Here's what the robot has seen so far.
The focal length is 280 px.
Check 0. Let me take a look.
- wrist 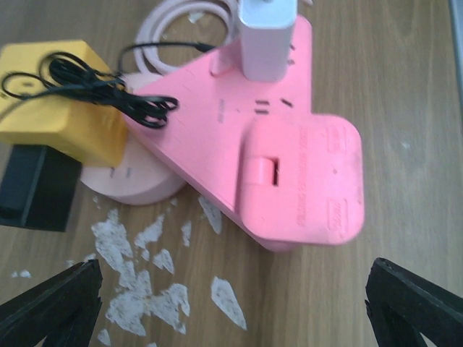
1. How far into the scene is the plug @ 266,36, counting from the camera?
13.9 cm
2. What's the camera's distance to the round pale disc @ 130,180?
19.6 cm
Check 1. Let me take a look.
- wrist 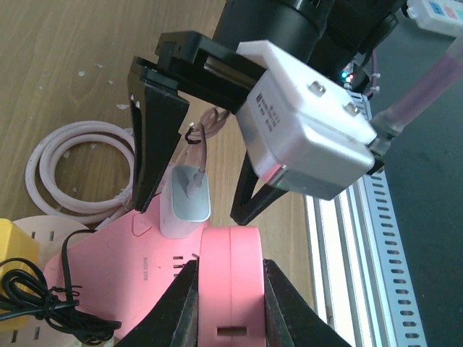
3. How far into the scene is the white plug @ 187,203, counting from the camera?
18.8 cm
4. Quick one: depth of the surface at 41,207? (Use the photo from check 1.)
24.3 cm
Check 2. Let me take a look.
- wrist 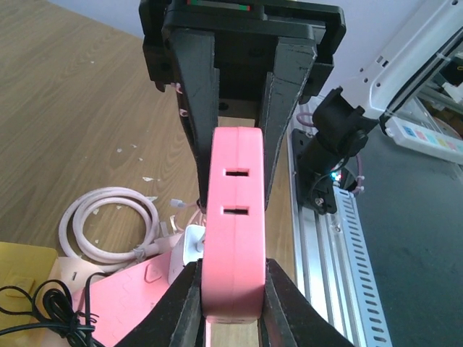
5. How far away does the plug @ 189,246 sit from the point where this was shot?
23.4 cm
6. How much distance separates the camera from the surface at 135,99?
48.5 cm
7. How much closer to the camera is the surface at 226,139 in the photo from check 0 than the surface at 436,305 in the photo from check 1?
16.3 cm
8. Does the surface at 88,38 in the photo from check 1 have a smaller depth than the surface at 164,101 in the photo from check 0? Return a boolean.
false
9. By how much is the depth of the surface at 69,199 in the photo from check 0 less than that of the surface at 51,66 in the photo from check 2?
28.1 cm
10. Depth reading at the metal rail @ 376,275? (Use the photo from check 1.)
31.9 cm
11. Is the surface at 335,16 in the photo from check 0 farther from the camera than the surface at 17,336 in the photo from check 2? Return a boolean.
true
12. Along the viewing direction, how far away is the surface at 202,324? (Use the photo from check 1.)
6.6 cm
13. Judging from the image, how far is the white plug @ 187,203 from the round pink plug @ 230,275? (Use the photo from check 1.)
12.2 cm
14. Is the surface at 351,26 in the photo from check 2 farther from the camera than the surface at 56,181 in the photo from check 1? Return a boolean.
true
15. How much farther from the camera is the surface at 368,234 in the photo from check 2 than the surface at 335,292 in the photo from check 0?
28.9 cm
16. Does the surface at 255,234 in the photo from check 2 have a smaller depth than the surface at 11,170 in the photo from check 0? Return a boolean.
true
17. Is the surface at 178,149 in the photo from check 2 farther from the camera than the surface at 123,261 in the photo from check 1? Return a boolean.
true
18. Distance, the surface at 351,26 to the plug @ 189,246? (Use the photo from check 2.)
63.6 cm
